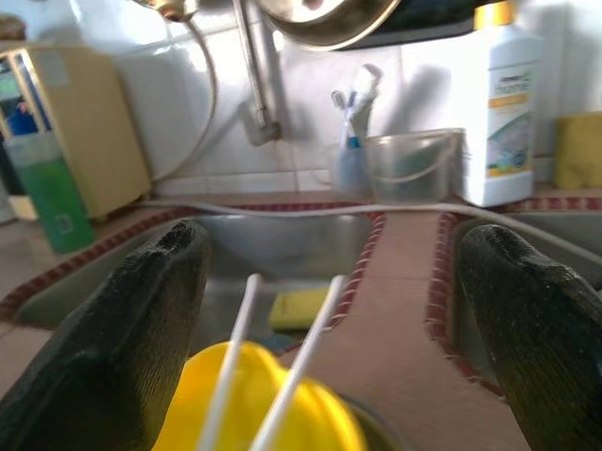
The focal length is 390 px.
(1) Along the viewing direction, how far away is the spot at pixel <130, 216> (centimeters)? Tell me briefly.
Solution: Looks like 67.9 cm.
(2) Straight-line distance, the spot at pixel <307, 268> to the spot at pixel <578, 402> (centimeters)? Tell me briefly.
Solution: Around 56.2 cm.
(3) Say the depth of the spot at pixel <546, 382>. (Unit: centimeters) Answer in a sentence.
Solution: It's about 6.7 cm away.
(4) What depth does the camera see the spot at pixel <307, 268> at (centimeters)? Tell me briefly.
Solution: Approximately 61.9 cm.
